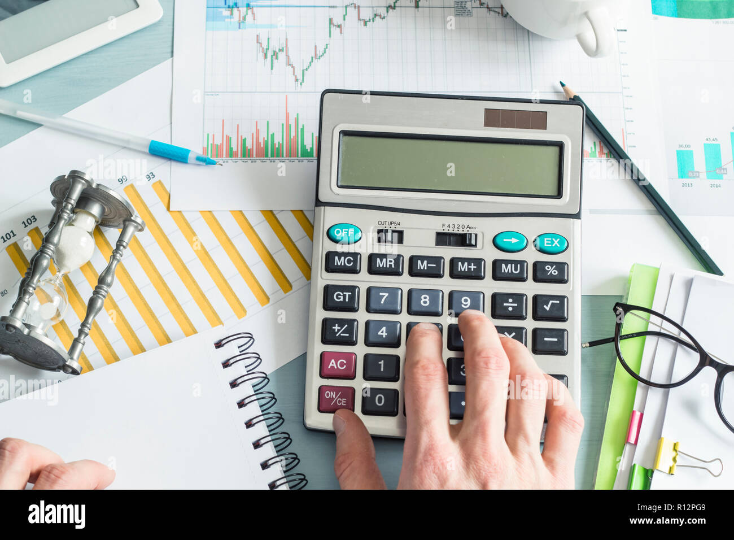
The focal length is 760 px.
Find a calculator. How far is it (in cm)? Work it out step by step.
Pixel: (439, 242)
Edge pixels: (330, 427), (524, 101)
Apparent size = √((524 - 330)² + (427 - 101)²) = 379 px
Real size ≈ 22.1 cm
Depth = focal length · real size / apparent size = 760 · 22.1 / 379 = 44.3 cm
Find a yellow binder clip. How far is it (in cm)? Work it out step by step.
Pixel: (672, 458)
Edge pixels: (655, 453), (723, 469)
Apparent size = √((723 - 655)² + (469 - 453)²) = 70 px
Real size ≈ 3.9 cm
Depth = focal length · real size / apparent size = 760 · 3.9 / 70 = 42.3 cm
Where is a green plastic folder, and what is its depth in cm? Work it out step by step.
Pixel: (624, 380)
Edge pixels: (602, 488), (646, 266)
Apparent size = √((646 - 602)² + (488 - 266)²) = 226 px
Real size ≈ 13.3 cm
Depth = focal length · real size / apparent size = 760 · 13.3 / 226 = 44.7 cm
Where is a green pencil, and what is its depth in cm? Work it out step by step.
Pixel: (646, 188)
Edge pixels: (562, 81), (717, 275)
Apparent size = √((717 - 562)² + (275 - 81)²) = 248 px
Real size ≈ 15.8 cm
Depth = focal length · real size / apparent size = 760 · 15.8 / 248 = 48.4 cm
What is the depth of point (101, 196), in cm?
44.5
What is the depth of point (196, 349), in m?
0.445
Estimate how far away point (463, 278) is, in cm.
43.9
